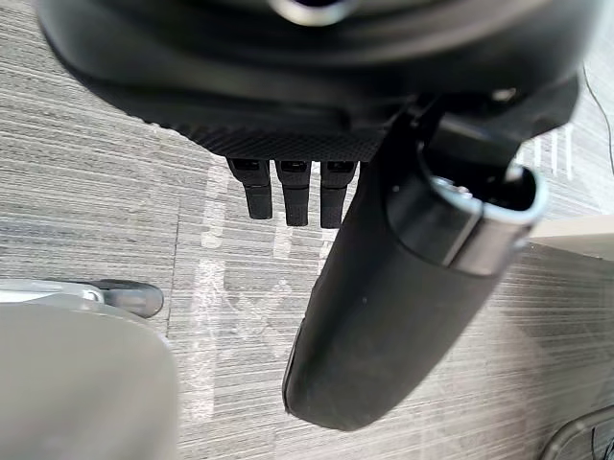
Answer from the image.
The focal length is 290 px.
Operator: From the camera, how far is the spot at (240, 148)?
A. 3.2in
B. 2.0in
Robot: A
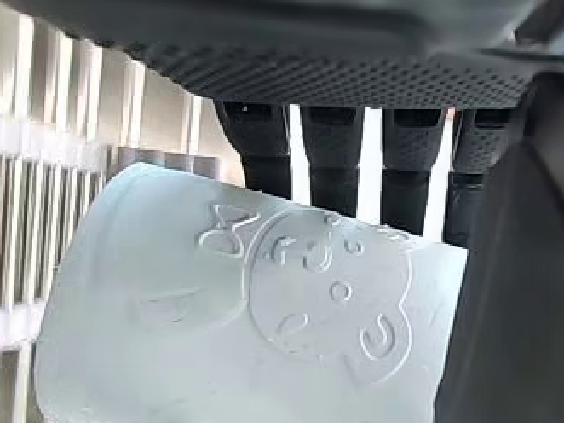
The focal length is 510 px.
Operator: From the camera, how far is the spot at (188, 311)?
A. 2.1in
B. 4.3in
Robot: B
